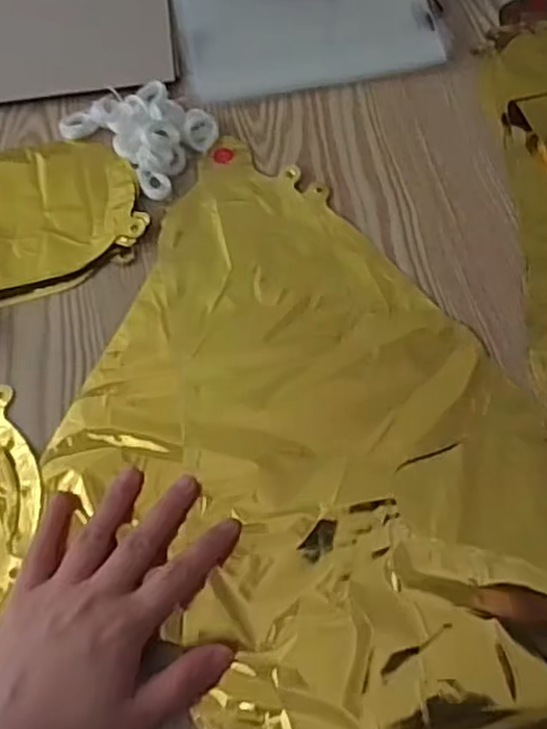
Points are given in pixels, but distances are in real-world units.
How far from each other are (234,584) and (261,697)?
0.06m

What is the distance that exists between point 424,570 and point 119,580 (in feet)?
0.53

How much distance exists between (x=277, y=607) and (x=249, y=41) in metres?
0.44

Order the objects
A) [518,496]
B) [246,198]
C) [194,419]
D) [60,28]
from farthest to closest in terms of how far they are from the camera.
[60,28] > [246,198] > [194,419] > [518,496]

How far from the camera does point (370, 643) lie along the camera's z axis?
368mm

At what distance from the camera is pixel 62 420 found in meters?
0.44

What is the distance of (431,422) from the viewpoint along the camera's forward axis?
414mm

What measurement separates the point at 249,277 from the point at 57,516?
0.604ft

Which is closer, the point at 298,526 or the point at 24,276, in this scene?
the point at 298,526

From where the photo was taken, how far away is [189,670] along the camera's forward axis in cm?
36.9

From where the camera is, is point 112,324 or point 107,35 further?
point 107,35

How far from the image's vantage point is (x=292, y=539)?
1.306ft

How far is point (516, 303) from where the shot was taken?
43.6cm

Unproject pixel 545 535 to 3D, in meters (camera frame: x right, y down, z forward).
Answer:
(0.155, 0.095, 0.381)

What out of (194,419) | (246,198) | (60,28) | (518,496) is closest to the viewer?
(518,496)

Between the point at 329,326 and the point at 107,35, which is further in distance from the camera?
the point at 107,35

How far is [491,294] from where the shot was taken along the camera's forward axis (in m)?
0.44

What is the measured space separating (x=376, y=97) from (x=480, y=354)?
0.23 meters

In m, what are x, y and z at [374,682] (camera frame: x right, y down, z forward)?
(0.053, 0.159, 0.362)

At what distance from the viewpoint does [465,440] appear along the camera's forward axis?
40.9cm

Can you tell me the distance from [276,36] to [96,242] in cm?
24.5

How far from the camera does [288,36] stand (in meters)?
0.55

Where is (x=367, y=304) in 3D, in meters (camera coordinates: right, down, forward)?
(0.064, -0.042, 0.446)
